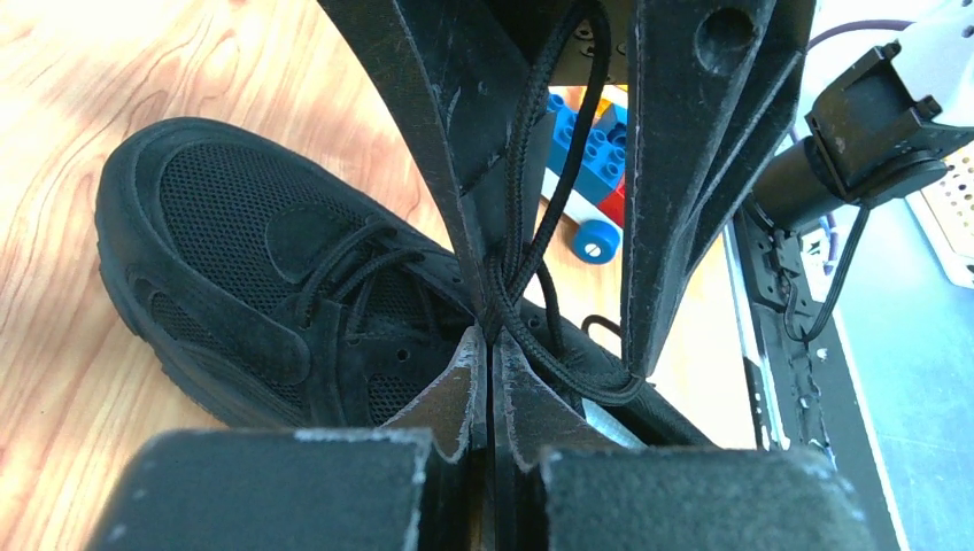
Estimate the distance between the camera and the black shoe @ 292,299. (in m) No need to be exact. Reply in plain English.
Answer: The distance between the lens and the black shoe @ 292,299 is 0.15 m.
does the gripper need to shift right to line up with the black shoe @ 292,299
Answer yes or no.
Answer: no
